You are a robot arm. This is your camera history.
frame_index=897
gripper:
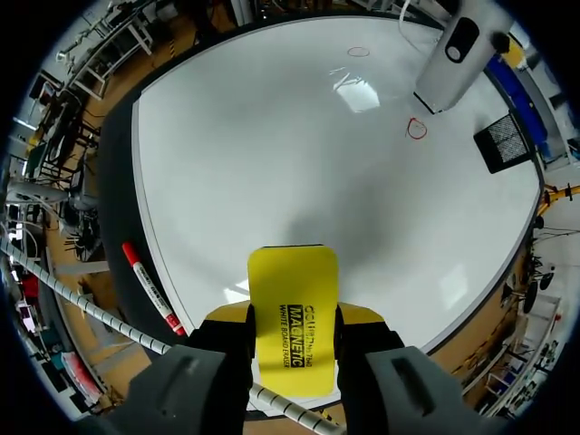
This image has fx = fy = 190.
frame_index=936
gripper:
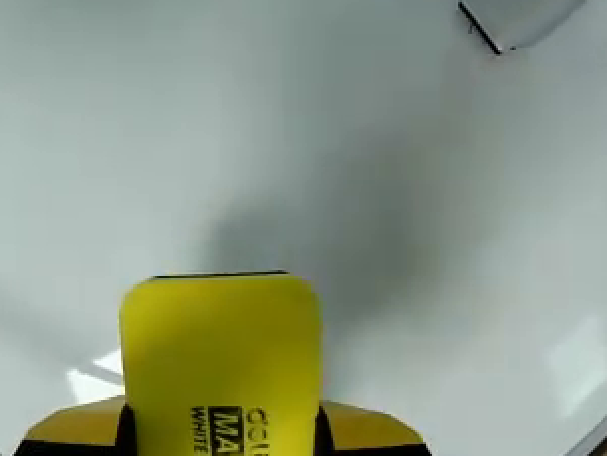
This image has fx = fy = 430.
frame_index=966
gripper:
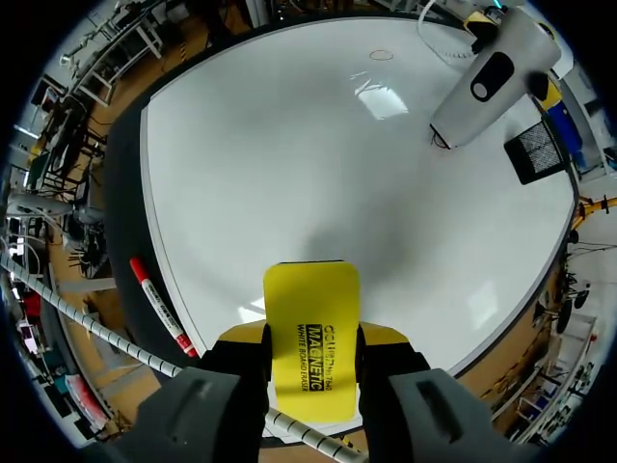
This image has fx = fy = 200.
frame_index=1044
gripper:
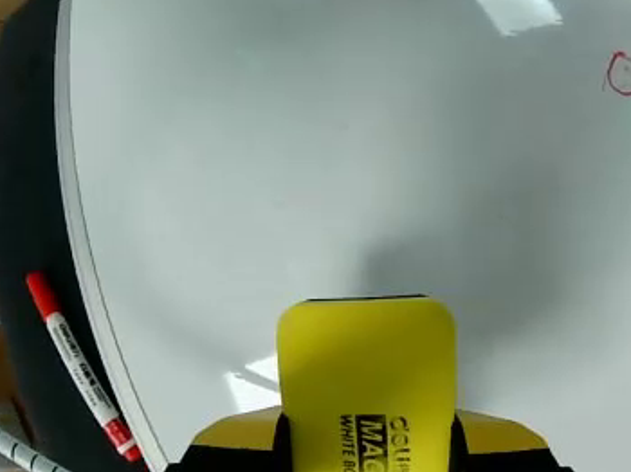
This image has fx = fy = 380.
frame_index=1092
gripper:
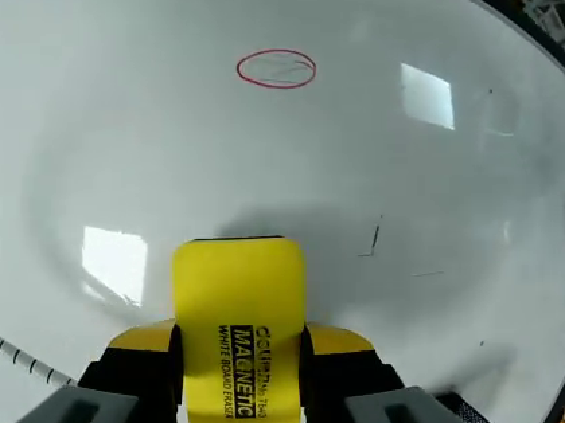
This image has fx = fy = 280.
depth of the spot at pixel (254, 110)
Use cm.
14.6 centimeters
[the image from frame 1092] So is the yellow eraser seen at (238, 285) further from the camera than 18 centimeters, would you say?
no
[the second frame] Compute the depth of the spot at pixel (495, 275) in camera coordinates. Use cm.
19.8 centimeters
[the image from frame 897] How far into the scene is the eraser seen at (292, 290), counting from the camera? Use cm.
9.1 centimeters
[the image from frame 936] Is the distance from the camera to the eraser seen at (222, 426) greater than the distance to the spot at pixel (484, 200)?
no
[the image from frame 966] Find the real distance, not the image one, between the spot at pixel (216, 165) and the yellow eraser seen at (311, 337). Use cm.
19.3 centimeters
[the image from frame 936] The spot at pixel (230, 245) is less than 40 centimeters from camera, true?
yes
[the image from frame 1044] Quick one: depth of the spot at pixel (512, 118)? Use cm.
17.3 centimeters
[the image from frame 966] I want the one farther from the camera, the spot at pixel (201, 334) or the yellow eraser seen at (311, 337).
the spot at pixel (201, 334)
